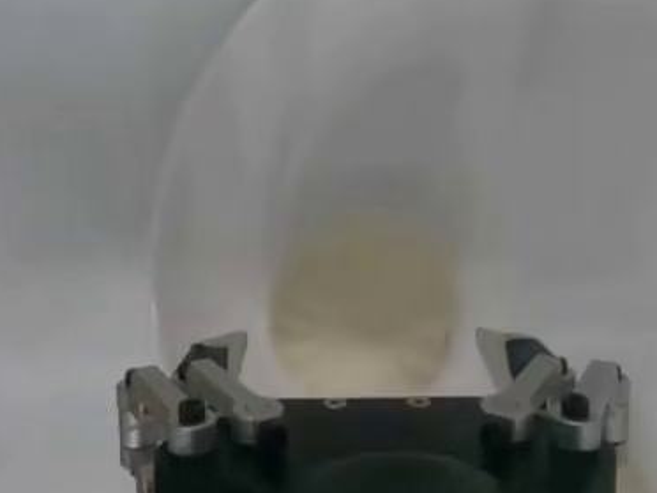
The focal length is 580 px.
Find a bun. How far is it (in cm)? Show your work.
Position in the image: (364, 304)
Edge pixels: (269, 303), (458, 303)
Span in the image = 458 - 269 = 189 px
Physical span ≈ 8.3 cm
Distance from the camera = focal length * physical span / span in the image = 580 * 8.3 / 189 = 25.5 cm
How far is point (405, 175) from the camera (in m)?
0.25
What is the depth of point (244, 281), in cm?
25.0
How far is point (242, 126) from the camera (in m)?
0.24
